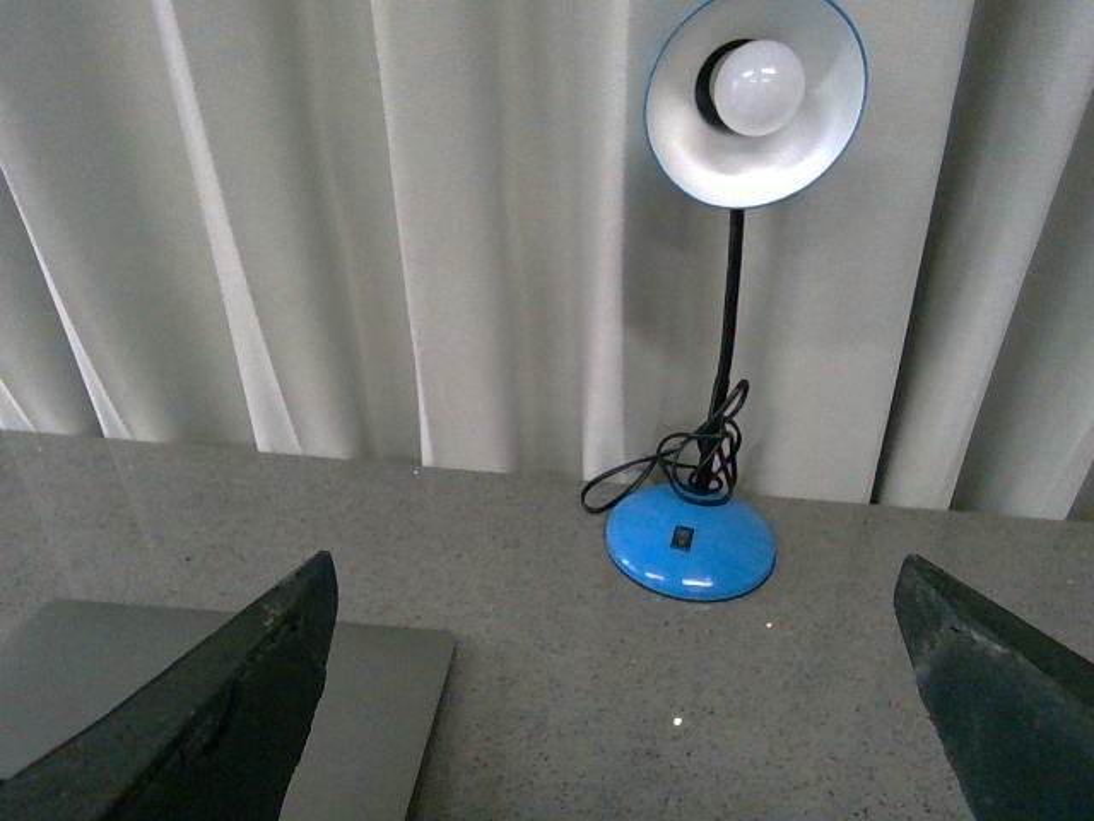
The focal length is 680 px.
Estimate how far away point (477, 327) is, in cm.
59.2
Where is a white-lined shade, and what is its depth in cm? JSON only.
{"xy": [752, 168], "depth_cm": 39.9}
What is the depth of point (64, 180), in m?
0.578
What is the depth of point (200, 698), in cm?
6.9
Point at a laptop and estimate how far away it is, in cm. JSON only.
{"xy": [368, 708], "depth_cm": 42.3}
